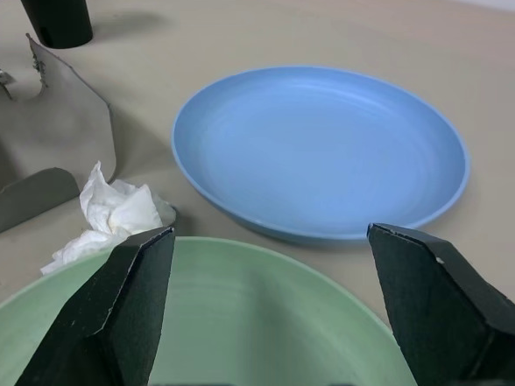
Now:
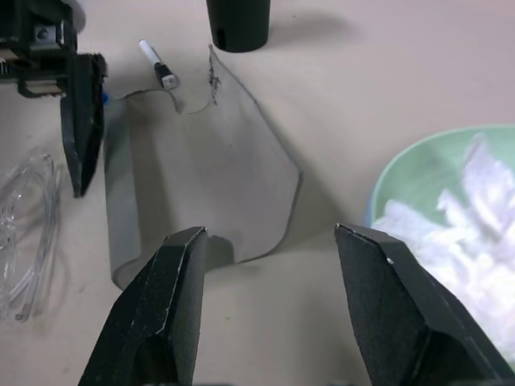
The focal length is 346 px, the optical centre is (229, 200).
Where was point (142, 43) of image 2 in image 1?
out of view
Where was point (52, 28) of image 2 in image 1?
out of view
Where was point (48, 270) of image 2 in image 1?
out of view
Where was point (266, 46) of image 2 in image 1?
[93, 41]
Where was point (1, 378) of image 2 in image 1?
out of view
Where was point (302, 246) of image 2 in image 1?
[139, 173]
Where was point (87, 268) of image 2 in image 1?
out of view
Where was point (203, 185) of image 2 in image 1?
[48, 150]
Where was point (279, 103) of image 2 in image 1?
[110, 82]
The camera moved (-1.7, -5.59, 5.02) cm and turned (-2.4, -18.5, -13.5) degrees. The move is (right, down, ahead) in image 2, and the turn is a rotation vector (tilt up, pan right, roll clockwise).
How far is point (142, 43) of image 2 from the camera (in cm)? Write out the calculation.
In image 1: out of view, so can't triangulate
Depth by eye: about 36.4 cm
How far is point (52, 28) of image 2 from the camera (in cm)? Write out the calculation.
In image 1: out of view, so can't triangulate
Depth by eye: about 17.5 cm
